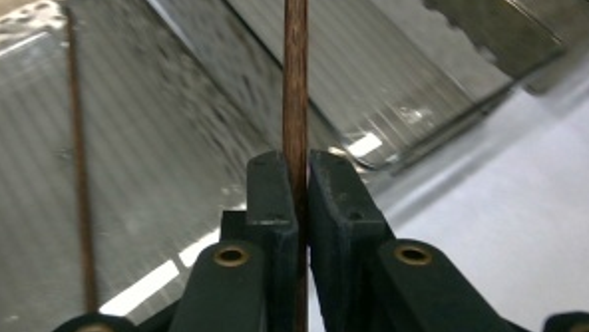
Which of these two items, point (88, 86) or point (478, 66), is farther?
point (478, 66)

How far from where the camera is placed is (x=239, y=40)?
9.20 inches

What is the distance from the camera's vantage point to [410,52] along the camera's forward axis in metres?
0.33

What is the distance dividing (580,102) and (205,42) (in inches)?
11.04

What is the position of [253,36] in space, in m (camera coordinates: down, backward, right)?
(-0.066, -0.219, -0.021)

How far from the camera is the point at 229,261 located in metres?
0.07

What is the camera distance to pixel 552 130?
0.32 meters

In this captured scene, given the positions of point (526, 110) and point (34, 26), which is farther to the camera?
point (526, 110)

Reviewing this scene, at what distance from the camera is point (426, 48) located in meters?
0.33

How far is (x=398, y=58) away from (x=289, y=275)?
28.1cm

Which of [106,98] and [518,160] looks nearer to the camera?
[106,98]

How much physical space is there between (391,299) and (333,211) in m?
0.02

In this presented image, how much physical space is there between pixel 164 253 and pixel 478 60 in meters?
0.24

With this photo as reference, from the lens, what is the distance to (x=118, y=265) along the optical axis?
0.748 ft

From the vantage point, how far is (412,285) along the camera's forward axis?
0.214 feet

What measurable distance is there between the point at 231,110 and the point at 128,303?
0.12 metres

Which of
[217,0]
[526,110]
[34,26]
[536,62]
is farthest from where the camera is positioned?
[526,110]

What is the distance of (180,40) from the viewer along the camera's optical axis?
0.21 meters

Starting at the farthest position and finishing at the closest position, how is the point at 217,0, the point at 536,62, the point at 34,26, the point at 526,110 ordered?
the point at 526,110 → the point at 34,26 → the point at 536,62 → the point at 217,0

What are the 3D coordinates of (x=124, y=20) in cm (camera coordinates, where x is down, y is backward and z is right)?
(-9.3, -26.7, -11.0)

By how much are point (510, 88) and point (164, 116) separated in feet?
0.66

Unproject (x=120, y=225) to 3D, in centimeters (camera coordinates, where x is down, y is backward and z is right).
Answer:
(3.4, -23.8, -9.9)

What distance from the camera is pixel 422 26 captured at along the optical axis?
0.32 m
